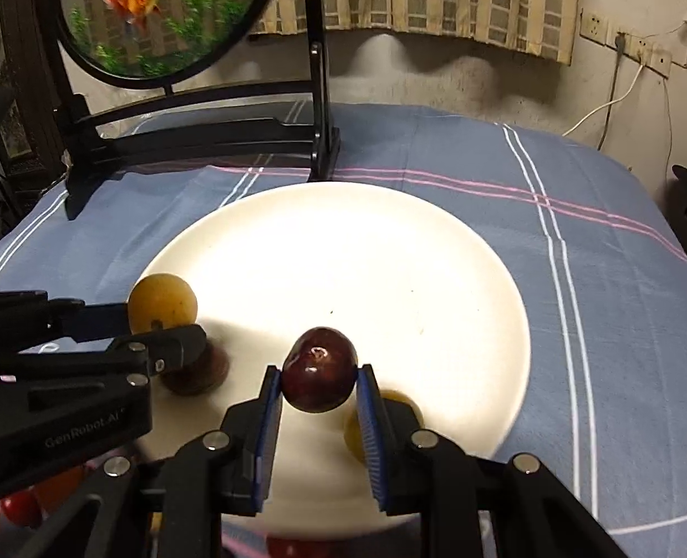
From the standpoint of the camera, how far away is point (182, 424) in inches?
6.47

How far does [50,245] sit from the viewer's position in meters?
0.30

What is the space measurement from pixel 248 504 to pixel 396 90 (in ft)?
3.28

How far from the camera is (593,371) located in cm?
17.7

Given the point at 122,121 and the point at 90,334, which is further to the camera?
the point at 122,121

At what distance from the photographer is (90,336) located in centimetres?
13.2

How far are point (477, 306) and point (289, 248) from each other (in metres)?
0.15

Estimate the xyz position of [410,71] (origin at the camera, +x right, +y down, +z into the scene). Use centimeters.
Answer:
(19.2, -56.9, 79.9)

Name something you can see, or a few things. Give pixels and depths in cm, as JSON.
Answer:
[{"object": "dark red plum", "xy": [320, 377], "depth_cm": 10.4}]

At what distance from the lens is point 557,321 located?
8.07 inches

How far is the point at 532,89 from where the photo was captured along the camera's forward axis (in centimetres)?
72.4

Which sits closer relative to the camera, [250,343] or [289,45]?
[250,343]

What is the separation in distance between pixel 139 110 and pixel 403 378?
39.3 cm

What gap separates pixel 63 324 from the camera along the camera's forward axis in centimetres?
11.8

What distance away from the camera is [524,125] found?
0.81m

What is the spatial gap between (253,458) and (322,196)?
9.27 inches

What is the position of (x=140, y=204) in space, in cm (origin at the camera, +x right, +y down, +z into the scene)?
(-22.5, -8.5, 32.5)

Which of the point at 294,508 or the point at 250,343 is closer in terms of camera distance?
the point at 294,508
